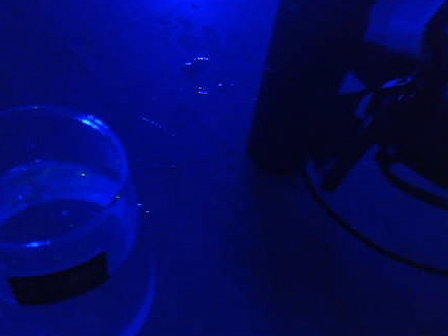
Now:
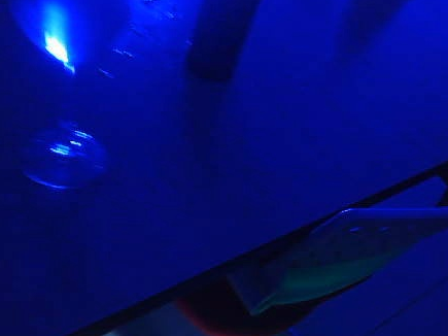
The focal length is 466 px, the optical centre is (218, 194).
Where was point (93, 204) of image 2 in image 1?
out of view
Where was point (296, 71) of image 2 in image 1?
hidden
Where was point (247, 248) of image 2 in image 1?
out of view
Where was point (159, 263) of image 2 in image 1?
out of view
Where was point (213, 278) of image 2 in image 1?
out of view
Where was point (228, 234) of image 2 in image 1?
out of view
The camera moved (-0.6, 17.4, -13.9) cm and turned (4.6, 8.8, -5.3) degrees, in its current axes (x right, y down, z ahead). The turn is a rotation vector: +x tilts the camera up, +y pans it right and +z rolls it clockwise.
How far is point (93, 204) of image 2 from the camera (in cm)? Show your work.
Same point in image 1: out of view, so can't triangulate
Depth ≈ 40.9 cm
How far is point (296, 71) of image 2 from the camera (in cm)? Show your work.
Same point in image 1: hidden, so can't triangulate
Depth ≈ 66.5 cm
